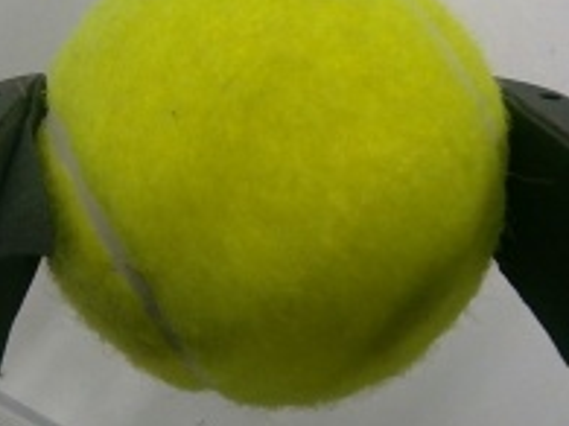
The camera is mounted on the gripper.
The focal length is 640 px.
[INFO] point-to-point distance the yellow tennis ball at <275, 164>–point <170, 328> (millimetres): 21
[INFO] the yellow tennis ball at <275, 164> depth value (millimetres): 59
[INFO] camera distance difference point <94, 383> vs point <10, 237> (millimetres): 109
